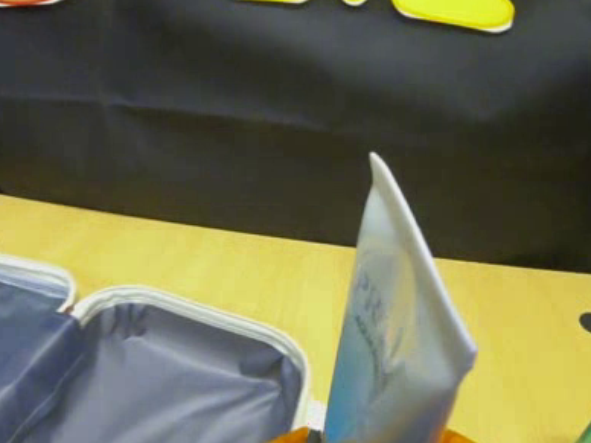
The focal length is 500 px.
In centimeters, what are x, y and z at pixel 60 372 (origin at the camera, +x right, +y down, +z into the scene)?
(-18.6, 12.8, 32.5)

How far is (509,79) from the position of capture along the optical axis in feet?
1.647

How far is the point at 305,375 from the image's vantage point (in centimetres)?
33.3

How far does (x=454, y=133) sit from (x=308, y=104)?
17.9cm

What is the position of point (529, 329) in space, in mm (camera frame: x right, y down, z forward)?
(259, 140, 483)

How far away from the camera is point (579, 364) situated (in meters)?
0.428

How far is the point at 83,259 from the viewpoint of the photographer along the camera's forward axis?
546mm

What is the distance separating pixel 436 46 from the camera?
0.499 m

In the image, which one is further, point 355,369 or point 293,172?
point 293,172

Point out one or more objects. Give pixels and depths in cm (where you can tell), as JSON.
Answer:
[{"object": "suitcase", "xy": [54, 401], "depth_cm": 30.8}, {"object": "white-and-blue tube", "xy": [387, 363], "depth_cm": 8.8}, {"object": "wooden table", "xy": [472, 309]}]

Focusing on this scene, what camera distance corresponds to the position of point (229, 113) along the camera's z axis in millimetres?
567

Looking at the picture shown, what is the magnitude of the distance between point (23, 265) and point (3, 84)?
1.127 feet

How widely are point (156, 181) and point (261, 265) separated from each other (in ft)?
0.629

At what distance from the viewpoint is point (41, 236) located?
57.9cm

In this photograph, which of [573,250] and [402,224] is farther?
[573,250]

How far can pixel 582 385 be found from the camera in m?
0.397

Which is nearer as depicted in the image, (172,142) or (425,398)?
(425,398)

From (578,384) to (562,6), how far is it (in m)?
0.486
